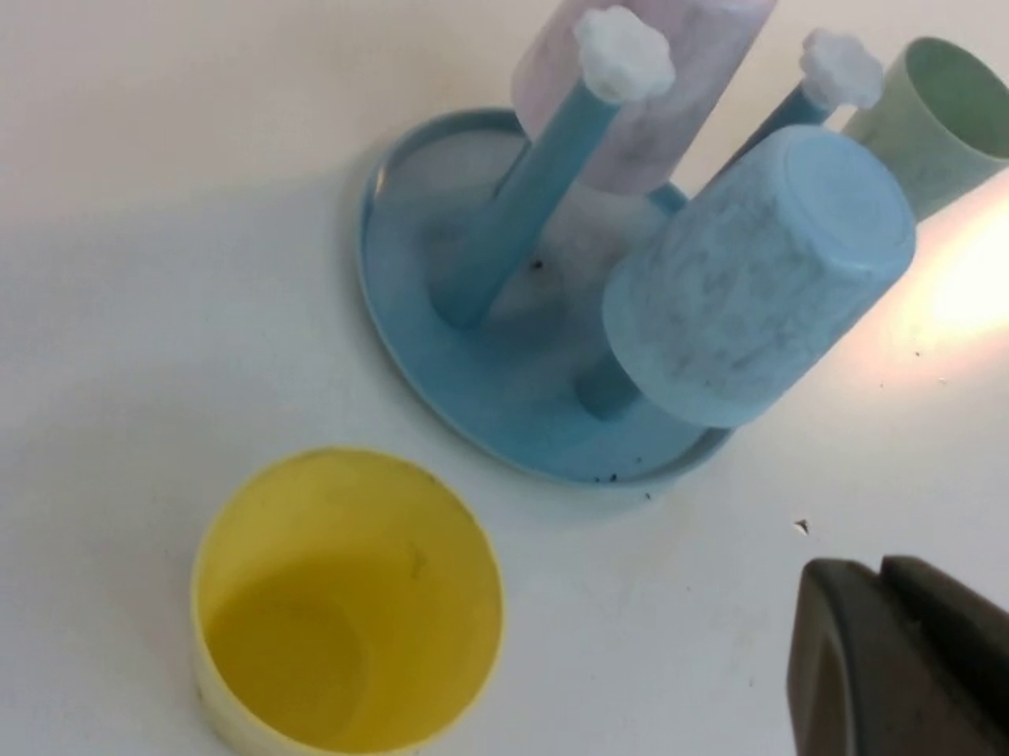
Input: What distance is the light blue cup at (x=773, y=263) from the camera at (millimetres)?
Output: 285 millimeters
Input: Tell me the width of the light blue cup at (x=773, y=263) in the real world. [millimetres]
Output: 68 millimeters
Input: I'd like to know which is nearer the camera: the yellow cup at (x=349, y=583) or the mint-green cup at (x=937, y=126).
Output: The yellow cup
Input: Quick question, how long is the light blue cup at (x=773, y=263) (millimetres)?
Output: 146 millimeters
